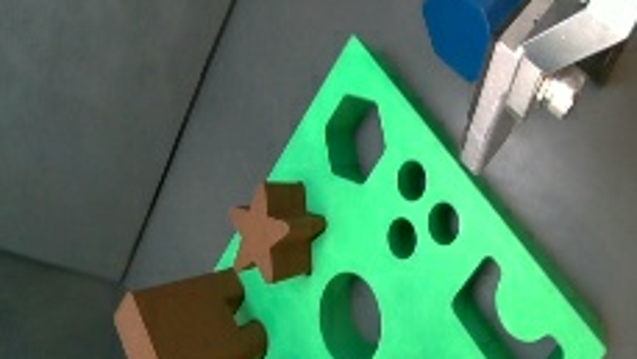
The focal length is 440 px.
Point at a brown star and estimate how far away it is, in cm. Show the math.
Pixel: (279, 232)
Opposite edges: (240, 232), (321, 232)
Size in pixels = 321 - 240 = 81 px
Actual size ~ 6.0 cm
Depth = focal length * actual size / size in pixels = 440 * 6.0 / 81 = 32.6 cm
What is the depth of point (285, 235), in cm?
29.8
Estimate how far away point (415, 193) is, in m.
0.337
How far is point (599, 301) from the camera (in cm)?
29.3
